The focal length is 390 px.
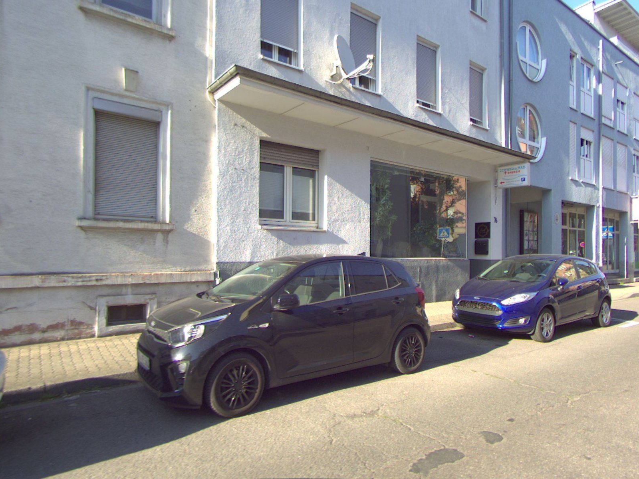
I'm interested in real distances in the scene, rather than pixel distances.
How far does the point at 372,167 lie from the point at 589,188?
13033 millimetres

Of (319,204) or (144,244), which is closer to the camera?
(144,244)

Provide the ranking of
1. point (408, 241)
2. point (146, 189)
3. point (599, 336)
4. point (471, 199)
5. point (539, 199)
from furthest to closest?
point (539, 199), point (471, 199), point (408, 241), point (599, 336), point (146, 189)

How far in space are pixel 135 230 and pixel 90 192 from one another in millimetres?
877

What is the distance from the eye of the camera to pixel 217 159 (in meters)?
7.12

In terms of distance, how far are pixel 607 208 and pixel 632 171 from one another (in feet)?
8.35

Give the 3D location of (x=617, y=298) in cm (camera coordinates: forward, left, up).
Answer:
(1267, -922, -176)

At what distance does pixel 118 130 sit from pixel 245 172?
2.28 metres

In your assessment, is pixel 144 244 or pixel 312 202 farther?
pixel 312 202

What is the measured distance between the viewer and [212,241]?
7.09 metres

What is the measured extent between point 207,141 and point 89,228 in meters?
2.46

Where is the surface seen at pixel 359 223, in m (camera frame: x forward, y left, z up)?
(9.19, -0.92, 0.35)

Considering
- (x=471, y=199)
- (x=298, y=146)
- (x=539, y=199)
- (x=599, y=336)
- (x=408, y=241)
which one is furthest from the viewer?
(x=539, y=199)

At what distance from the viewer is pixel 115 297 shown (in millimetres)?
6091

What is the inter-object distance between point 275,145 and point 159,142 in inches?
96.5

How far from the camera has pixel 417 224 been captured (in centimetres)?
1126

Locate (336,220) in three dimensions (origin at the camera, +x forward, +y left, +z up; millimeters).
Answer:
(8814, -371, 400)

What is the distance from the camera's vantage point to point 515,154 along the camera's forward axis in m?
11.9

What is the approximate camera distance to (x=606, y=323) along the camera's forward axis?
836 centimetres

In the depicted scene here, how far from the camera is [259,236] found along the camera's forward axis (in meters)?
7.64

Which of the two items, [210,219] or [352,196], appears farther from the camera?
[352,196]

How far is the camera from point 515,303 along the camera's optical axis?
6.85 metres

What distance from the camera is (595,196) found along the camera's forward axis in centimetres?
1789
